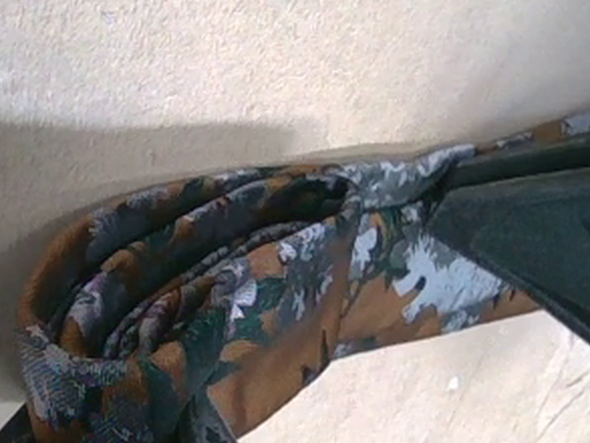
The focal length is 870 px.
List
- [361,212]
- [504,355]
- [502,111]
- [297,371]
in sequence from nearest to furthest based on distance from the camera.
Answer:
[297,371], [361,212], [502,111], [504,355]

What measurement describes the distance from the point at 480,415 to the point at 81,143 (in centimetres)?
21.1

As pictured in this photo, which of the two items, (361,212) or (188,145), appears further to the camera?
(361,212)

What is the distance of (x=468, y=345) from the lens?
288 millimetres

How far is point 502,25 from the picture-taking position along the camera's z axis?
0.229 meters

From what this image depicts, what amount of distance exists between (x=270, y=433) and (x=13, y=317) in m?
0.096

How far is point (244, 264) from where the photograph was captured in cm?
15.5

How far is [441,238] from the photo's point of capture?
8.52 inches

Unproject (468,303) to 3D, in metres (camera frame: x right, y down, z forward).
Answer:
(0.049, 0.024, 0.260)

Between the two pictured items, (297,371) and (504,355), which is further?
(504,355)

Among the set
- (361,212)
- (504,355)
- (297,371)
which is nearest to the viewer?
(297,371)

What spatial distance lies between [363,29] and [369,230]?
4.5 cm

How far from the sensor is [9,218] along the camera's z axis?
5.79 inches

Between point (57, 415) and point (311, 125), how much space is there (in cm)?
9.8

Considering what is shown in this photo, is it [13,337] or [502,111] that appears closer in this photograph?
[13,337]

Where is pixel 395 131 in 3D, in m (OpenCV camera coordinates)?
(0.023, -0.021, 0.216)

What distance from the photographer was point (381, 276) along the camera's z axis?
0.217 m

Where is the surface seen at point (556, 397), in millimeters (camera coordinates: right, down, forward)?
(103, 71, 360)

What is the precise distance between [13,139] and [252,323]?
52 mm

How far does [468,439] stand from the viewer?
0.318 m

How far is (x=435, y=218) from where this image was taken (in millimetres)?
214

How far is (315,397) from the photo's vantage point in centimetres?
23.8

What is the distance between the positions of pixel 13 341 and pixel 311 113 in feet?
0.264
